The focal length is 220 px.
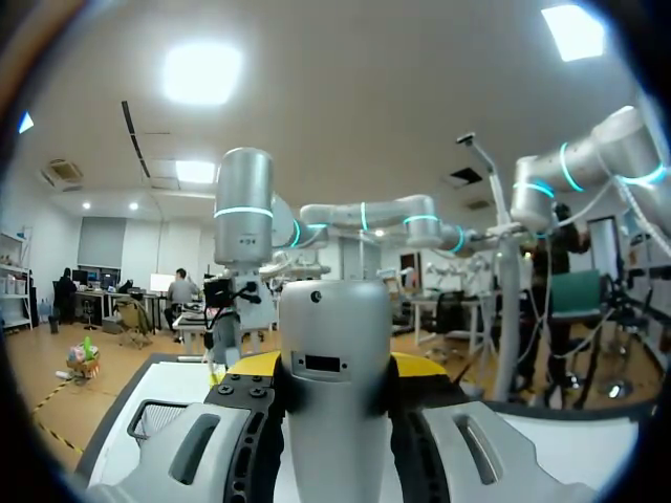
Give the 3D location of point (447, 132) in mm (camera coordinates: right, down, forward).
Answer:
(1194, -1429, 1998)

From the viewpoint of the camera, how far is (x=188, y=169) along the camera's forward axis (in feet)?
7.943

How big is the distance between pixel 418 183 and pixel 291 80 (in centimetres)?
260.1

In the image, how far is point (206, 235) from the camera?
13.807 feet

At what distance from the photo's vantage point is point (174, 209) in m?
3.499

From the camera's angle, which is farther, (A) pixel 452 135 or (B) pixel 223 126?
(A) pixel 452 135

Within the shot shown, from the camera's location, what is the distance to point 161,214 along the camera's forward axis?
3608mm

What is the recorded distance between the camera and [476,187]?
317.8 centimetres

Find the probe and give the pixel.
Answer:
(333, 345)

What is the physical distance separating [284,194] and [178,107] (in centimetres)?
251.6

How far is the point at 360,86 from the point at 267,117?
978mm

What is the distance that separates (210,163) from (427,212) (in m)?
2.934

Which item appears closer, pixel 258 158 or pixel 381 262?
pixel 258 158

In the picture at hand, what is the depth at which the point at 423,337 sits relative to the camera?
352.8 centimetres

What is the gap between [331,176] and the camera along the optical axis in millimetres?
3204

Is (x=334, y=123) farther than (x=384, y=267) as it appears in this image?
No

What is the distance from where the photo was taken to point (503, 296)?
2.657 ft

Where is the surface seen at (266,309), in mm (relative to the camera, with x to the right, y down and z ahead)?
(-112, 76, 316)
